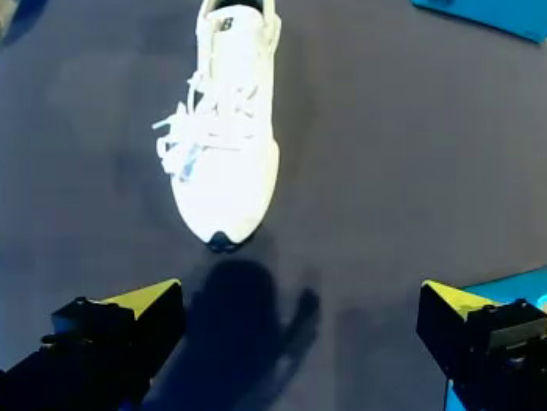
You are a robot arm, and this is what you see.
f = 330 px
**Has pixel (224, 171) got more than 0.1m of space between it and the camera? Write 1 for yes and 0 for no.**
1

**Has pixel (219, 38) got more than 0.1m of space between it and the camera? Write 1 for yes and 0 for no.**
1

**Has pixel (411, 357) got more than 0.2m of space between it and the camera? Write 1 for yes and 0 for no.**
1

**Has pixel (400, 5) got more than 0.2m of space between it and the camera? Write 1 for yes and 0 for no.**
1

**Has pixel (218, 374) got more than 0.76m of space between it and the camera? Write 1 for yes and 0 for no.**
0

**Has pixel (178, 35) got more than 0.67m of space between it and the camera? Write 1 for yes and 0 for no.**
0

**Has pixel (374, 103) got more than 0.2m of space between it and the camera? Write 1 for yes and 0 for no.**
1

